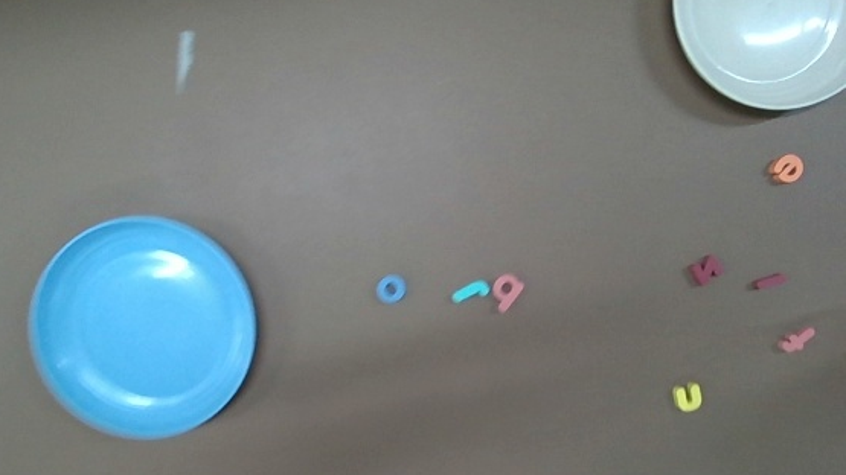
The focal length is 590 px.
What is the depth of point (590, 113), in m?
0.540
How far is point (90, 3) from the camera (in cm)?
51.6
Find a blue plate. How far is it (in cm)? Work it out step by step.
Pixel: (142, 317)
Endpoints: (29, 327), (255, 327)
Size in pixels = 255 − 29 = 226 px
True size ≈ 19.8 cm
Depth = focal length × true size / size in pixels = 590 × 19.8 / 226 = 51.7 cm
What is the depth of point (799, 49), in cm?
53.5
